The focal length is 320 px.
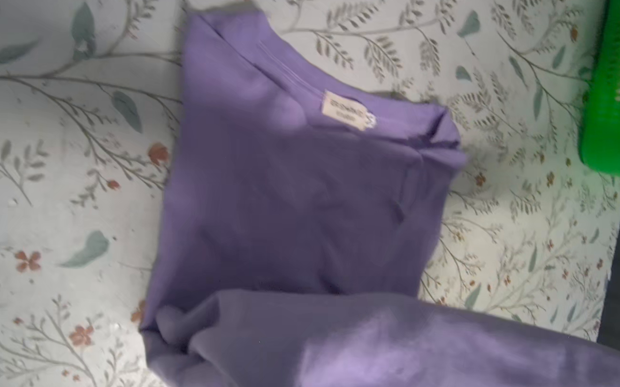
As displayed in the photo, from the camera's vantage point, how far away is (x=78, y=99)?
167 millimetres

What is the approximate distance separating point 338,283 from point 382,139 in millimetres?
114

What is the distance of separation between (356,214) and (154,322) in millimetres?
163

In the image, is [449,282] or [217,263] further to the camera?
[449,282]

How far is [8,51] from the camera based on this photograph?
5.98 inches

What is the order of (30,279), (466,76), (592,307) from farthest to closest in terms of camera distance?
(592,307)
(466,76)
(30,279)

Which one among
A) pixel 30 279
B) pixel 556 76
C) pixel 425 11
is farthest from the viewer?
pixel 556 76

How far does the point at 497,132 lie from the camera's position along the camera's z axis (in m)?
0.350

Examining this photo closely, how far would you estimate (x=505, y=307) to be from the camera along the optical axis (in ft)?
1.276

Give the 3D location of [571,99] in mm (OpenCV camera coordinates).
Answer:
(301, -99, 412)

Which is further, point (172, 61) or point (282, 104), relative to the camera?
point (282, 104)

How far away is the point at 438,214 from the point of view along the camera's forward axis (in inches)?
11.95

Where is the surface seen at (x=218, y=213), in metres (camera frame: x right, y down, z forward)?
(-0.060, 0.013, 0.203)

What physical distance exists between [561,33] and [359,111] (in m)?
0.284

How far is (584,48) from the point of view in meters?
0.417

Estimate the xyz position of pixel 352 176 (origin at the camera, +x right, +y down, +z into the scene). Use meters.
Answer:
(0.032, -0.011, 0.256)

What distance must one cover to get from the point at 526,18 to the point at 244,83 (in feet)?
1.021

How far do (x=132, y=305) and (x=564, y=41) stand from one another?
19.33 inches

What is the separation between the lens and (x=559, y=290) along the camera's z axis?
0.448m

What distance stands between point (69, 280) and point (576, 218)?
561 millimetres

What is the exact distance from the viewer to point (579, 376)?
0.160 metres

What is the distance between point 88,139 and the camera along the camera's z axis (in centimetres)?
17.0

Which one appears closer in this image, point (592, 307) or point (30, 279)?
point (30, 279)
